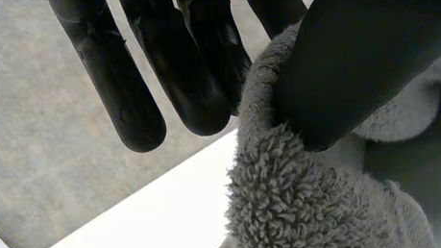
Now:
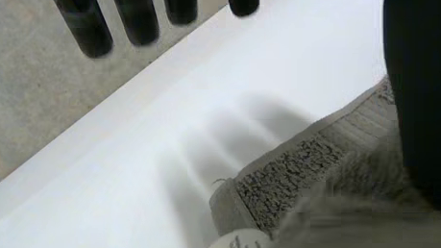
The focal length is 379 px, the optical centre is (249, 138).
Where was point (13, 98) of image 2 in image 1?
[77, 185]
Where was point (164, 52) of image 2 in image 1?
[185, 160]
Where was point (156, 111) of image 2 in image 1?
[166, 216]
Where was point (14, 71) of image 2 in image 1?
[81, 167]
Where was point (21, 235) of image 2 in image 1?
out of view
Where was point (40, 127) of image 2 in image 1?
[92, 206]
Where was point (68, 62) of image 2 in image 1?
[117, 163]
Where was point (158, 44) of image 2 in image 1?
[181, 155]
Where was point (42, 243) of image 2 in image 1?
out of view
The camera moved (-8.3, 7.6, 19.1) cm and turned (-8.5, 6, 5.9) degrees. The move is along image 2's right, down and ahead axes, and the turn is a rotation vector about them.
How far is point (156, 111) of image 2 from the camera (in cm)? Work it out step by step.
Same point in image 1: (166, 216)
Lens distortion: small
With the camera's turn undone = (166, 216) rotated by (8.5, -6, -5.9) degrees = (131, 170)
Parallax in y = 170 - 111 = 59 px
Pixels from centre = 170 - 138 = 32 px
Depth = (focal length · move down - pixels from centre · move ahead) / parallax = (379 · 7.6 - 32 · 19.1) / 59 = (2880.4 - 611.2) / 59 = 2269.2 / 59 = 38.5 cm
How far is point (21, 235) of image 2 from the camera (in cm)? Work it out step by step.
Same point in image 1: out of view, so can't triangulate
Depth ≈ 33.3 cm
